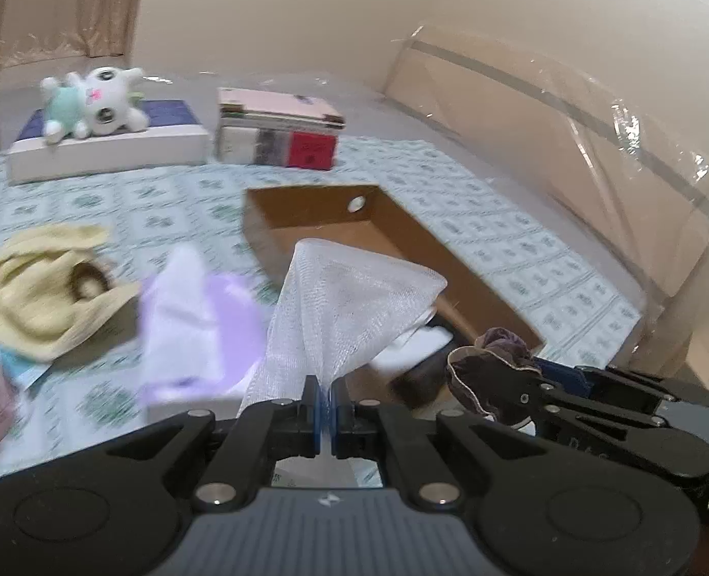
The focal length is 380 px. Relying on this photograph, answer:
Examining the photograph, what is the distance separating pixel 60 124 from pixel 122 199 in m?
0.184

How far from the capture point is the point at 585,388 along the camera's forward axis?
178mm

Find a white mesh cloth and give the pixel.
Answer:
[353,305]

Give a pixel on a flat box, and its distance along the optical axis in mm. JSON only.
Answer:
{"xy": [108, 148], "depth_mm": 479}

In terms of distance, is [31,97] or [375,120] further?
[375,120]

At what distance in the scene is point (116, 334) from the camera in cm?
29.7

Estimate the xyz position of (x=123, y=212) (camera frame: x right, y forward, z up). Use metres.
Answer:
(-0.307, 0.436, 0.102)

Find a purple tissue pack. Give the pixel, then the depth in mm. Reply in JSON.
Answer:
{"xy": [196, 325], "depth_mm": 251}

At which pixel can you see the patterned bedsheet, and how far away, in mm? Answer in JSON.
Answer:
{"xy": [158, 208], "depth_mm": 468}

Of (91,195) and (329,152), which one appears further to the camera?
(329,152)

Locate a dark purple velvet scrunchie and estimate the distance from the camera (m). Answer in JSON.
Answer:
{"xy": [484, 372], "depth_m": 0.202}

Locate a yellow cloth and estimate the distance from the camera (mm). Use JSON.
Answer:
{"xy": [47, 294], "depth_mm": 257}

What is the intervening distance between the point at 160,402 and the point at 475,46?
1697mm

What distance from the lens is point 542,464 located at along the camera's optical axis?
64 mm

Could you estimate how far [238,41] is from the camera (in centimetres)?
120.7

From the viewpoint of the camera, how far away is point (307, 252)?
190mm

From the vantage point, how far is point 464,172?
1.034 meters

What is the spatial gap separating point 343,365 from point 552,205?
1186mm

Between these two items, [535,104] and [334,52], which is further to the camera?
[334,52]

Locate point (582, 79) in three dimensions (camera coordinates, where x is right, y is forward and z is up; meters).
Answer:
(0.821, 1.025, 0.732)

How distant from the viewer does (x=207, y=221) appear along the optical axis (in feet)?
1.552

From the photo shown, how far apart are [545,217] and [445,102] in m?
0.815

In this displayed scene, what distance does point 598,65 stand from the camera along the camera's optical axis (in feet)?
3.184
